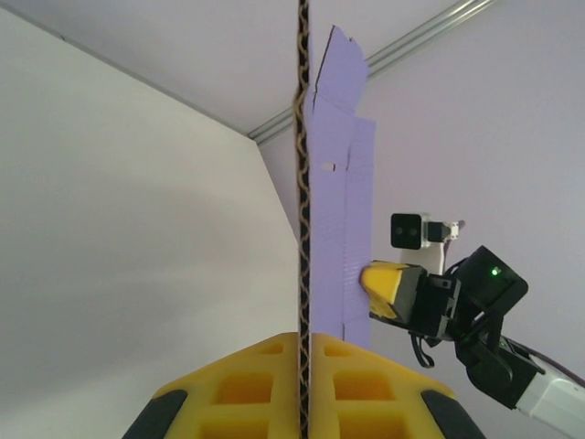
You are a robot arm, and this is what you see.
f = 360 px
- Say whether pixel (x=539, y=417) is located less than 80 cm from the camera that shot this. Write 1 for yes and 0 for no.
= 1
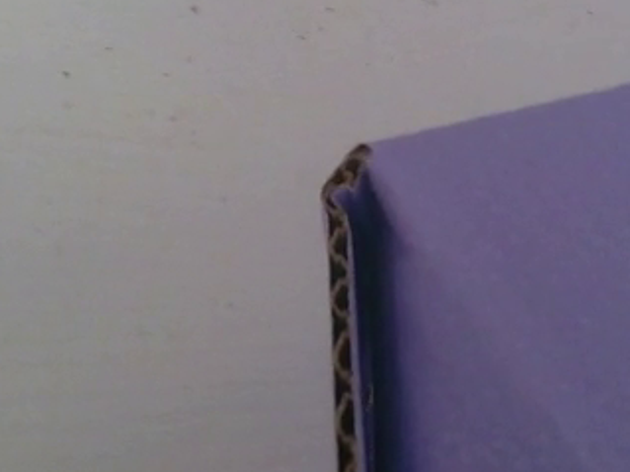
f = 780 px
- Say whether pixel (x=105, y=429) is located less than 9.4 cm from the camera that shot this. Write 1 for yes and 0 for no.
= 0
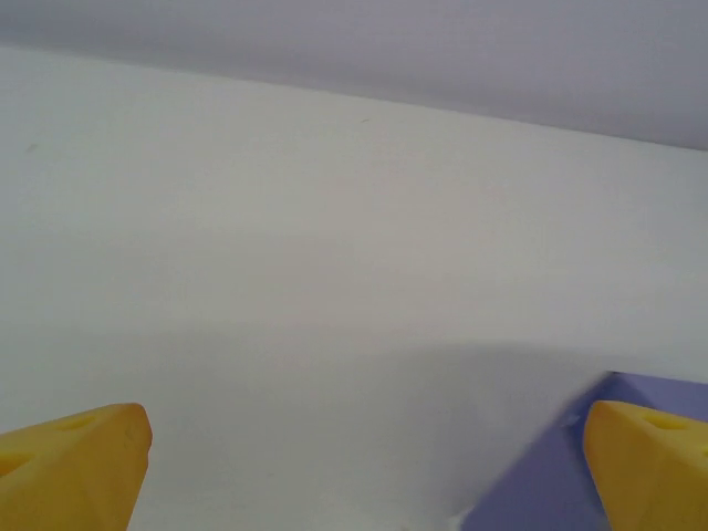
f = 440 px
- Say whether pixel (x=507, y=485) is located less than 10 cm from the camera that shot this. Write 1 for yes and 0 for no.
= 0
